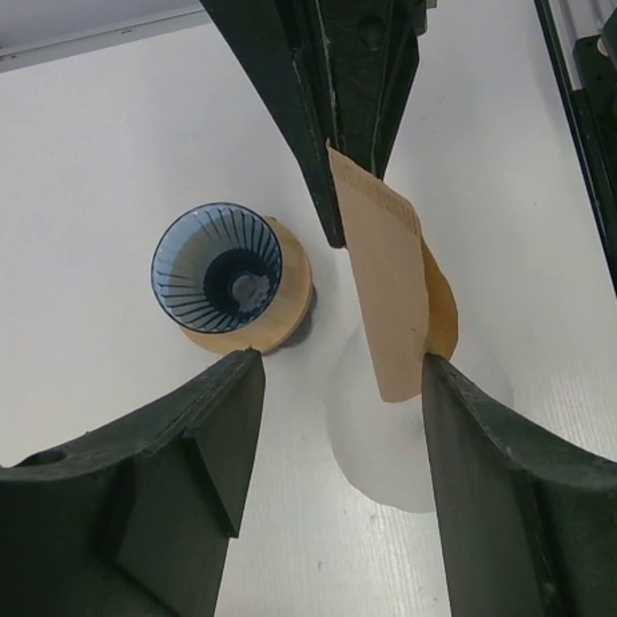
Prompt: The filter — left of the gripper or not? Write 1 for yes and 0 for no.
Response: 1

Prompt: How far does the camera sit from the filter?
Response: 42.5 centimetres.

